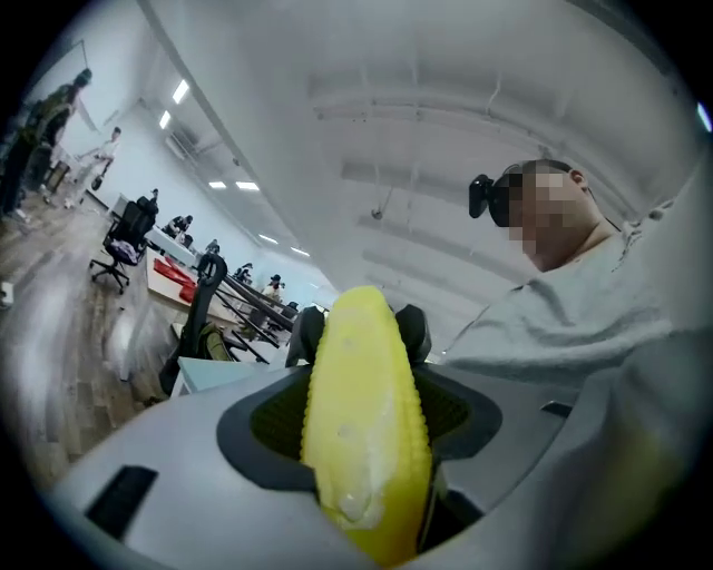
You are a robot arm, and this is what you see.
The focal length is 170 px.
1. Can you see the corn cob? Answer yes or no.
yes
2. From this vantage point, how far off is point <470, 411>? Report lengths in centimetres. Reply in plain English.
4.7 centimeters.
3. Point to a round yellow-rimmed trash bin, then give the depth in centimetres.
The camera can't see the round yellow-rimmed trash bin from here.
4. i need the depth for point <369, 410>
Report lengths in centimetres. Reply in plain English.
Roughly 6.4 centimeters.
